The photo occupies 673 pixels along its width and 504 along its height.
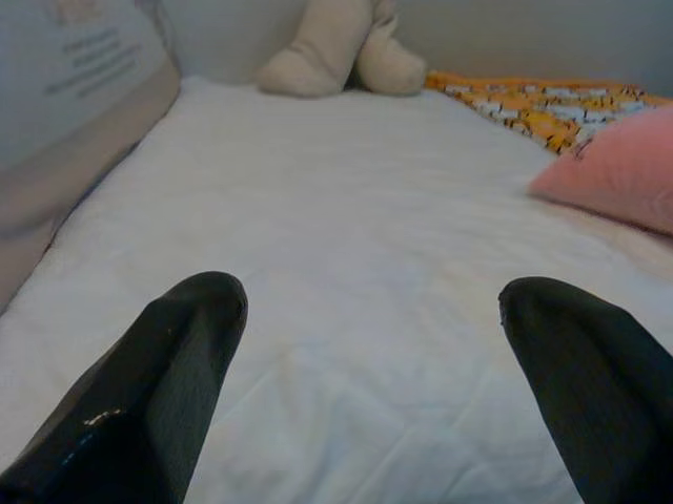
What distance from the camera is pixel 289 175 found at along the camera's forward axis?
25.68 inches

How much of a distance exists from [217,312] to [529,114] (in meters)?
1.135

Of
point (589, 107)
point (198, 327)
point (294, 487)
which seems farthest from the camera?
point (589, 107)

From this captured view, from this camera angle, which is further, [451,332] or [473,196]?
[473,196]

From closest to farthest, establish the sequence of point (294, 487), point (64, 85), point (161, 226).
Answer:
point (294, 487) < point (161, 226) < point (64, 85)

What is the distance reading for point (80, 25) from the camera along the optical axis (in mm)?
638

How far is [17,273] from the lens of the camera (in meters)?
0.405

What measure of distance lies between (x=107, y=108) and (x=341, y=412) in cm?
64.1

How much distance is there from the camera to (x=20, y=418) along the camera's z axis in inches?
10.97

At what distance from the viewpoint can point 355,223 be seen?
1.738ft

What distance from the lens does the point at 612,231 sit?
0.543 metres

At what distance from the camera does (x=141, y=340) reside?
0.222ft

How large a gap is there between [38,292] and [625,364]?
1.479 feet

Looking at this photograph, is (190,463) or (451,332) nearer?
(190,463)

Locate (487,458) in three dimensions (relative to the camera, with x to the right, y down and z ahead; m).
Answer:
(0.102, 0.142, 0.292)

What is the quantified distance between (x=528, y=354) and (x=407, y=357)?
0.246 m

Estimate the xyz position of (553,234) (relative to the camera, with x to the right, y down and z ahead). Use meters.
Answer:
(0.266, -0.022, 0.529)

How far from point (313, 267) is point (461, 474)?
0.763ft

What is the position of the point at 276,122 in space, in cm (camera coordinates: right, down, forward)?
(-13.0, -27.0, 88.7)

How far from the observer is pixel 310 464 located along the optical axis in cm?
27.2

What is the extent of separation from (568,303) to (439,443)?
0.792ft

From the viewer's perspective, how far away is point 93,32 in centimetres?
67.6

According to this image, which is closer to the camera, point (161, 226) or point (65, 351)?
point (65, 351)
